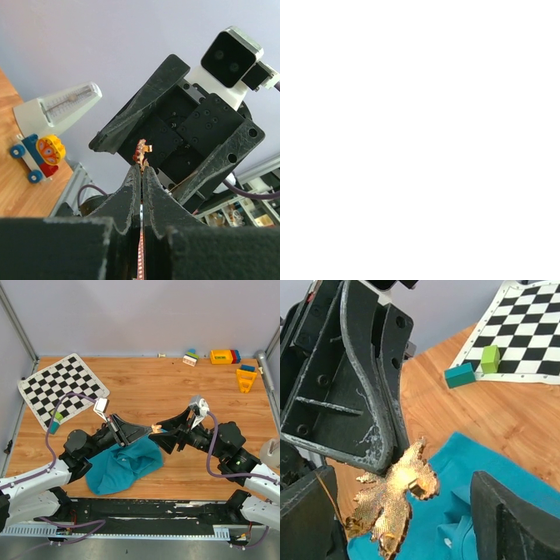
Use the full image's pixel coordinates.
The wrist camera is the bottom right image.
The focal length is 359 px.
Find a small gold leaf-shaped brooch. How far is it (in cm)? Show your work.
Position in the image: (392, 498)
Edges: (366, 531), (425, 442)
Size in pixels = √((425 - 366)² + (531 - 442)²) = 107 px
Actual size ≈ 4.1 cm
Distance = focal length · actual size / size in pixels = 359 · 4.1 / 107 = 13.8 cm
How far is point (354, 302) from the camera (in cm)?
19.9
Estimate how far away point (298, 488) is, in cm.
11.6
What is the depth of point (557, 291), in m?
0.740
